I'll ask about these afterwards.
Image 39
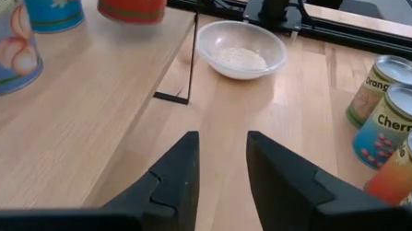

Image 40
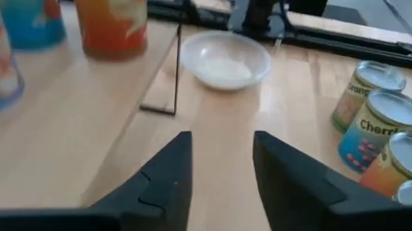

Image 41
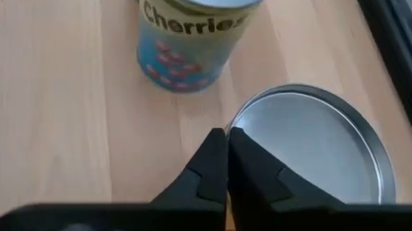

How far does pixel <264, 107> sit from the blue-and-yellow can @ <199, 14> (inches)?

About 2.2 in.

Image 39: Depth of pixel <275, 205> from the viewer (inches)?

About 3.2 in.

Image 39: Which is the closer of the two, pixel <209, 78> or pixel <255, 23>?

Pixel <209, 78>.

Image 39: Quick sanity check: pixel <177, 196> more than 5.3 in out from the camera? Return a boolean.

False

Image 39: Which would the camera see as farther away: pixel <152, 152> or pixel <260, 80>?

Pixel <260, 80>.

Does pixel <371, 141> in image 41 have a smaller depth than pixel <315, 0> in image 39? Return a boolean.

True

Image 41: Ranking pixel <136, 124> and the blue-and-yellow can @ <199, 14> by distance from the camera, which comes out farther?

Pixel <136, 124>.

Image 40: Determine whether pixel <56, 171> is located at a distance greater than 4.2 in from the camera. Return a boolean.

True

